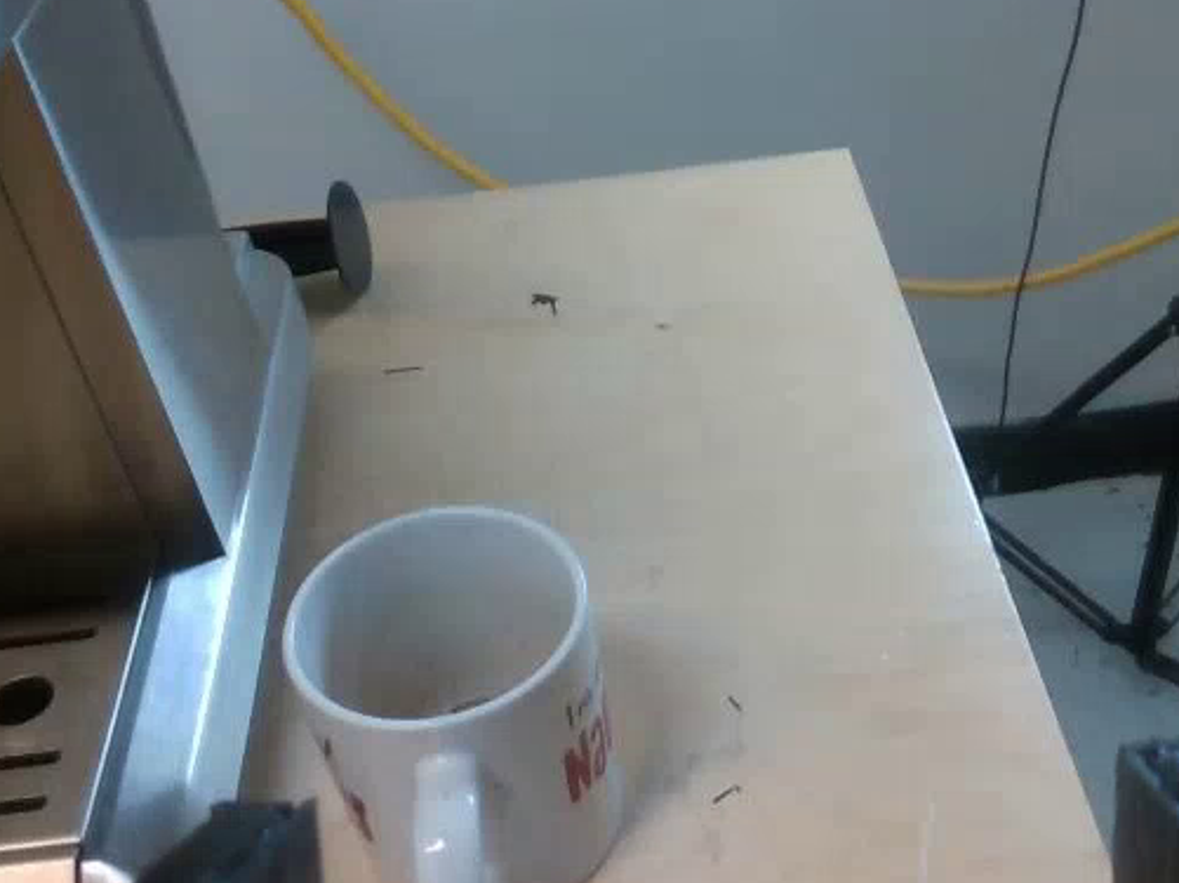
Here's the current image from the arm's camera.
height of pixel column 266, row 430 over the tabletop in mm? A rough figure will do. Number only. 44
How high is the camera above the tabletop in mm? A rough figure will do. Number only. 367
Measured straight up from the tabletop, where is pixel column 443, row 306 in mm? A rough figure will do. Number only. 0
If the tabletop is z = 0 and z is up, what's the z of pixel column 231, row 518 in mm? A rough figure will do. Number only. 54
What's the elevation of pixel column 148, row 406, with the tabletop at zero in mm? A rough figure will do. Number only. 111
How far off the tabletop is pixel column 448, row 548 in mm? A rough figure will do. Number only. 84
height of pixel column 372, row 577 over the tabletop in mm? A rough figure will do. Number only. 83
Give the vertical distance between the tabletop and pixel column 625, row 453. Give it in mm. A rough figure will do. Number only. 0
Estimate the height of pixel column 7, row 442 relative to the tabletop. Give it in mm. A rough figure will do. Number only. 109
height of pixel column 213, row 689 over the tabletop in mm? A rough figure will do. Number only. 50
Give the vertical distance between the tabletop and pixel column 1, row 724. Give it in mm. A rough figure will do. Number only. 53
